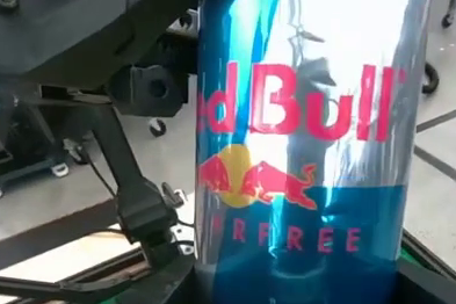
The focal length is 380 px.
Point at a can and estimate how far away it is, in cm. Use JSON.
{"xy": [312, 58], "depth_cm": 7.3}
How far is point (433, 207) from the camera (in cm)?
183.2
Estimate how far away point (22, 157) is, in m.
2.52
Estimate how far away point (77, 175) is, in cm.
242.6
